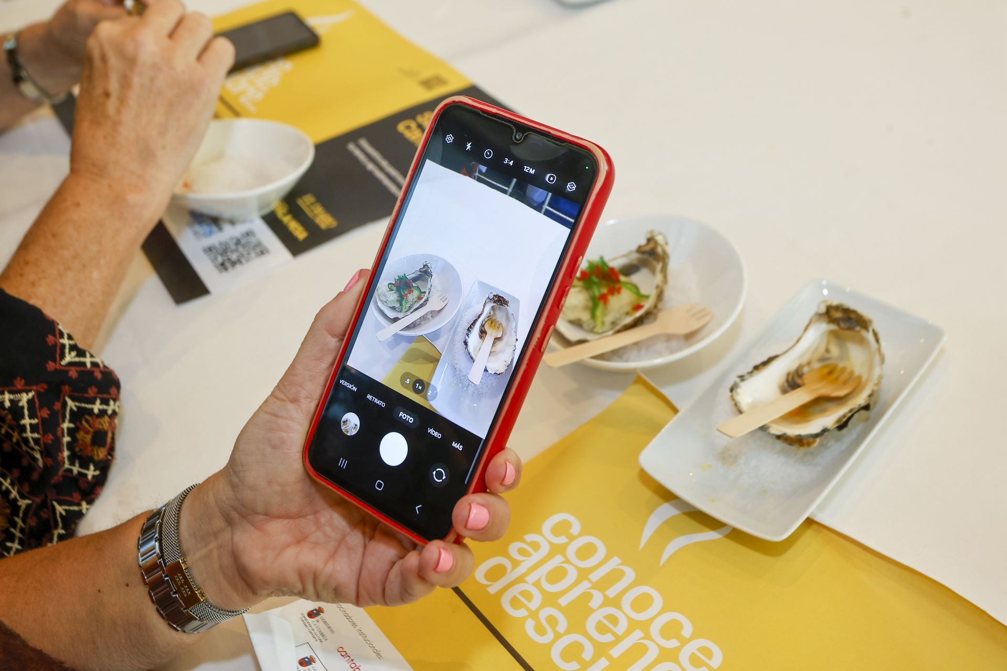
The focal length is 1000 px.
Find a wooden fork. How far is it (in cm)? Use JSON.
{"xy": [636, 333], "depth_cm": 48.0}
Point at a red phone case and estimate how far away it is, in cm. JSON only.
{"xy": [536, 331], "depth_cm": 37.8}
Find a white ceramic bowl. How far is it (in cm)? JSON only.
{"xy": [688, 260], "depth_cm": 51.8}
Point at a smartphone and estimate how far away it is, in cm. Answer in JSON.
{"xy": [455, 314], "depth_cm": 39.2}
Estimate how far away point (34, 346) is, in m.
0.45
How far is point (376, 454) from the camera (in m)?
0.40
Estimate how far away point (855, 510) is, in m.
0.43
